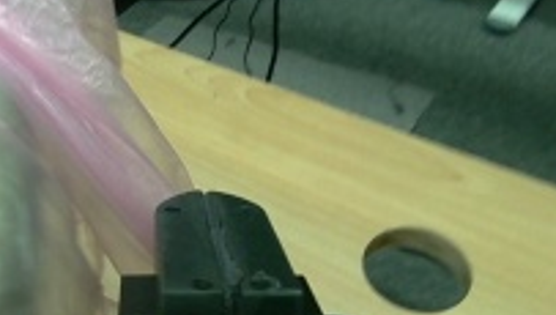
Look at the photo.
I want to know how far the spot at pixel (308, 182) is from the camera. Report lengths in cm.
34cm
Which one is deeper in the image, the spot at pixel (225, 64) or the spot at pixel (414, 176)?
the spot at pixel (225, 64)
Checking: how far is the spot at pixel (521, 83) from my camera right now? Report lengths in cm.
142cm
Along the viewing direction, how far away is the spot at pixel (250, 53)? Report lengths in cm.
150cm
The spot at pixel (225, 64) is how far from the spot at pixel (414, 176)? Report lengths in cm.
116cm
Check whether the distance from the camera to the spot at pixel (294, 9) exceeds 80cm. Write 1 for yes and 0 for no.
1
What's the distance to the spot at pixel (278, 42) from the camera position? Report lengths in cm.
153cm
